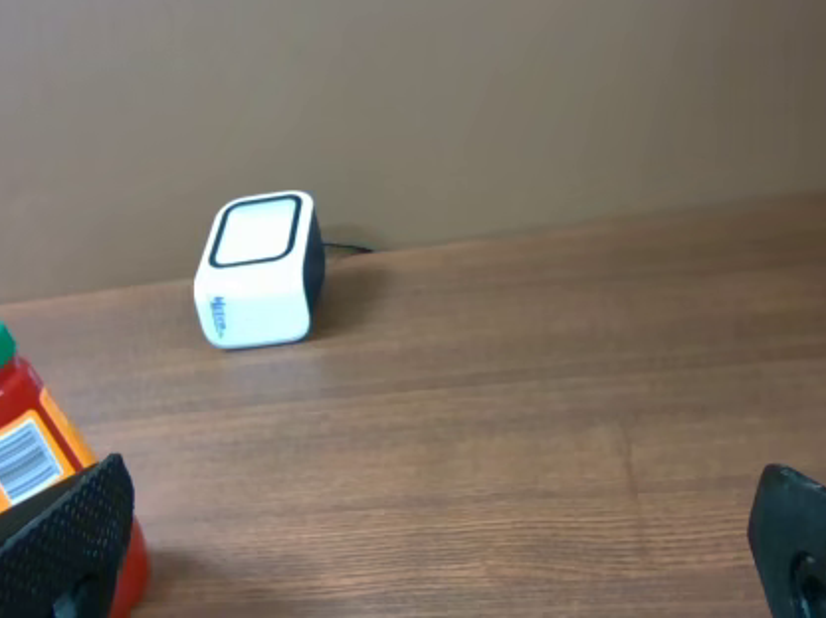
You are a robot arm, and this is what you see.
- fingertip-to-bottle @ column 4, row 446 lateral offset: Left: 17.5 cm
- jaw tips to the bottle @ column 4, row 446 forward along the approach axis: 12.8 cm
